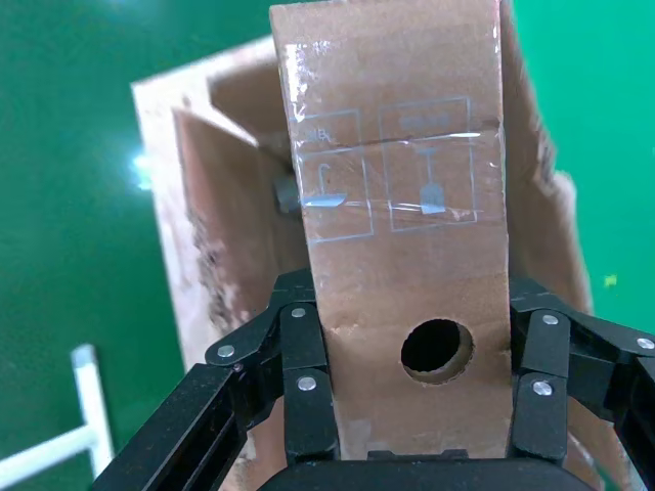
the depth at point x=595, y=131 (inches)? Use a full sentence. From the viewpoint of this photo, point x=595, y=131 is 19.0 inches away.
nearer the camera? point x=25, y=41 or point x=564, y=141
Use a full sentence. The nearer to the camera, of point x=25, y=41 and point x=564, y=141, is point x=564, y=141.
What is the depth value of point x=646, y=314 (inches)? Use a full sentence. Point x=646, y=314 sits 18.7 inches from the camera.
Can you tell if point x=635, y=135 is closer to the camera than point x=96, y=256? Yes.
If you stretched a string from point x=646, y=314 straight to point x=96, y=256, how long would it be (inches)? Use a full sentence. The direct distance between point x=646, y=314 and point x=96, y=256 works out to 27.3 inches.
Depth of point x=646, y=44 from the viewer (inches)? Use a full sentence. The distance between the camera and point x=646, y=44 comes out to 18.5 inches.
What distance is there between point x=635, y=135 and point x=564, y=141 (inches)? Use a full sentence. The distance separating point x=635, y=135 and point x=564, y=141 is roughly 3.0 inches.
